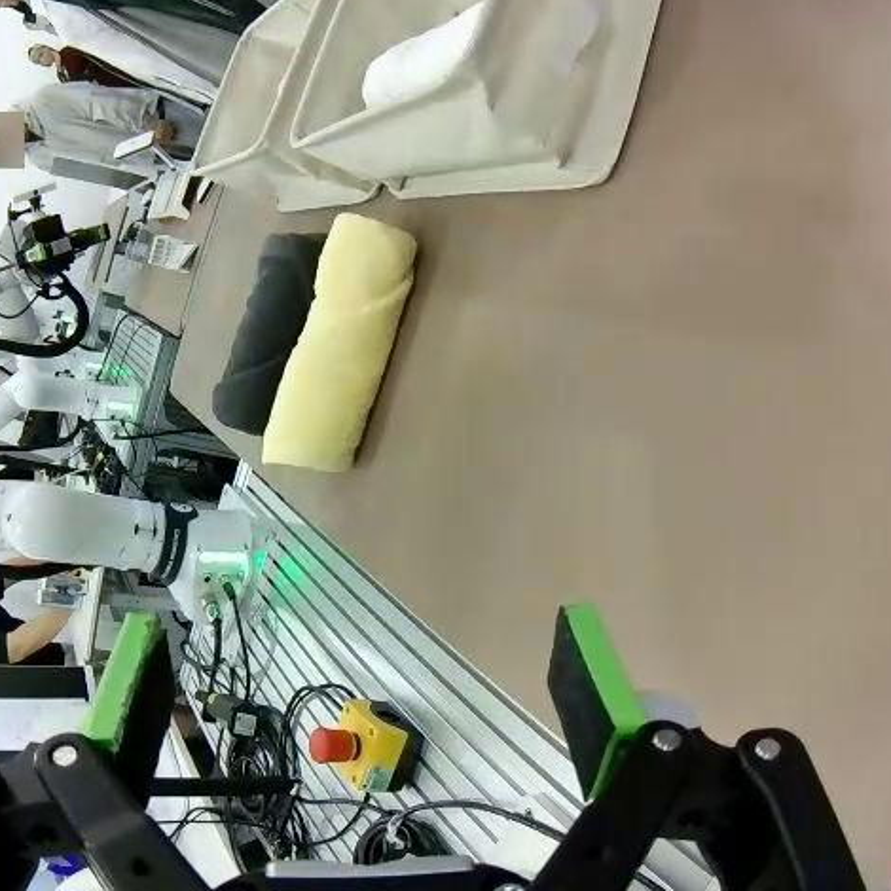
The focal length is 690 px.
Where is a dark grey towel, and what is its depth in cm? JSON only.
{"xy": [277, 308], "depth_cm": 67.5}
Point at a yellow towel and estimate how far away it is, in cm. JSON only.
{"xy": [364, 273], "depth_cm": 54.0}
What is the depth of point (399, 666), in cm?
72.1
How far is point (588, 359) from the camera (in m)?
0.396
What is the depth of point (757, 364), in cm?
30.0
